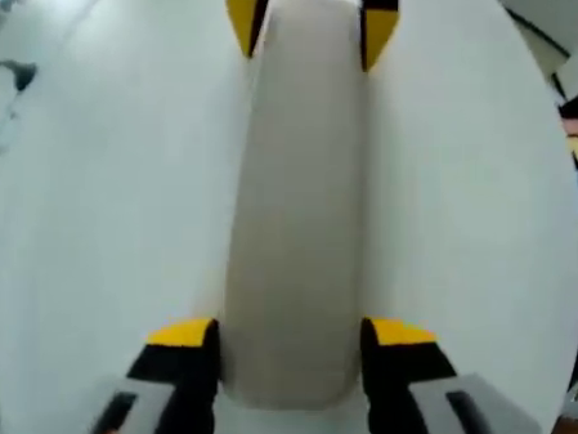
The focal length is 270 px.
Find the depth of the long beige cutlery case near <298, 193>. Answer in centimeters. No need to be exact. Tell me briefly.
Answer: Maybe 11cm.
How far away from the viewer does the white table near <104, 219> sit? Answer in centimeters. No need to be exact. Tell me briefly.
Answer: 13cm or so.
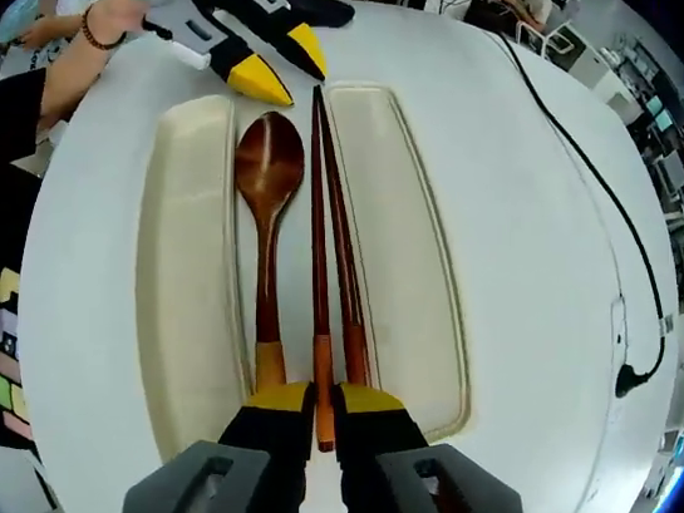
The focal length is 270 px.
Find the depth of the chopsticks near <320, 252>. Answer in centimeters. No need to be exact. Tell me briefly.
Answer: Maybe 14cm.
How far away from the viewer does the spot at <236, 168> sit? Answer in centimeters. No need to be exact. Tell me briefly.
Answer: 13cm or so.
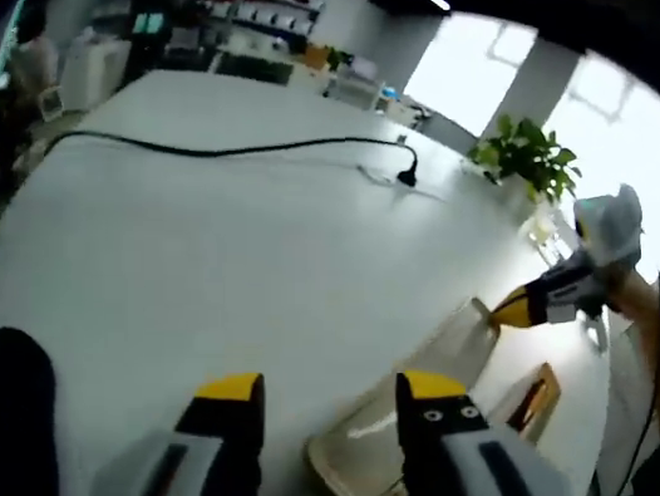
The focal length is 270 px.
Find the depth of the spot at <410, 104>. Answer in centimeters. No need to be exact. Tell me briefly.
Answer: Maybe 283cm.
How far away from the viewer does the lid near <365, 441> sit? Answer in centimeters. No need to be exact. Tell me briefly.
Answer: 11cm or so.
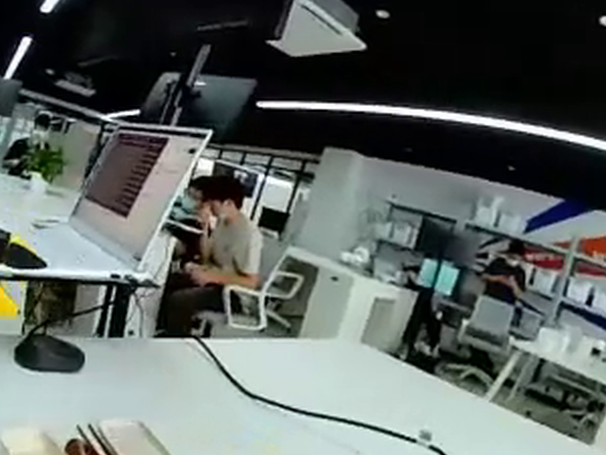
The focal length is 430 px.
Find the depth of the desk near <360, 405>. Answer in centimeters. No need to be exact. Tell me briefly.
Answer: Maybe 69cm.
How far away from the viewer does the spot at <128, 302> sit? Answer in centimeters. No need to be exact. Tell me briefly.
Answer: 81cm or so.
